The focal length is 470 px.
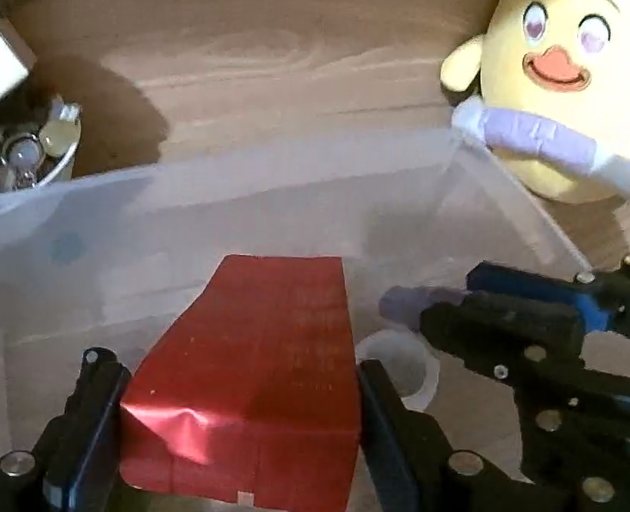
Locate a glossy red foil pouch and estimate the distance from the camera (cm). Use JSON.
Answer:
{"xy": [249, 392], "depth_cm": 10.1}

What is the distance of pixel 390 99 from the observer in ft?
1.195

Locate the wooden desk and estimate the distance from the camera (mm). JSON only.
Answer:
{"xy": [280, 10], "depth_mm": 270}

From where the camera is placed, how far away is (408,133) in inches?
8.43

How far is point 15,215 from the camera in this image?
0.147 metres

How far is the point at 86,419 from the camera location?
8.4 centimetres

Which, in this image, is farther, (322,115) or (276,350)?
(322,115)

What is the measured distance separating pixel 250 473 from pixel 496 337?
86 mm

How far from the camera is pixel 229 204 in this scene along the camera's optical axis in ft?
0.638

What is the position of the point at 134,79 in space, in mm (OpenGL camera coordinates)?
(-108, 109, -260)

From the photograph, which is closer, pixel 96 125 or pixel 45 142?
pixel 45 142

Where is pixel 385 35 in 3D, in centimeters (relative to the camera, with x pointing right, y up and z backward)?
(5.5, 16.0, -31.7)

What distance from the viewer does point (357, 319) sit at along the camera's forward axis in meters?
0.230

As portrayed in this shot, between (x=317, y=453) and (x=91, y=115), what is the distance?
25.3 cm

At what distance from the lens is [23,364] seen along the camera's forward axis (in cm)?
17.8

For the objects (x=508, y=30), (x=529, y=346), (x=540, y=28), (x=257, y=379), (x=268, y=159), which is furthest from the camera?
(x=508, y=30)

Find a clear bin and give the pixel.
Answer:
[168, 194]

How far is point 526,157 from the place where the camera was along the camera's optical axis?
29.0 cm

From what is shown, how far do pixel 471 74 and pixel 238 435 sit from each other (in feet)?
1.107

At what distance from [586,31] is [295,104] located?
0.212 metres

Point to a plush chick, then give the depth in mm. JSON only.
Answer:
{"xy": [580, 92], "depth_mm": 252}
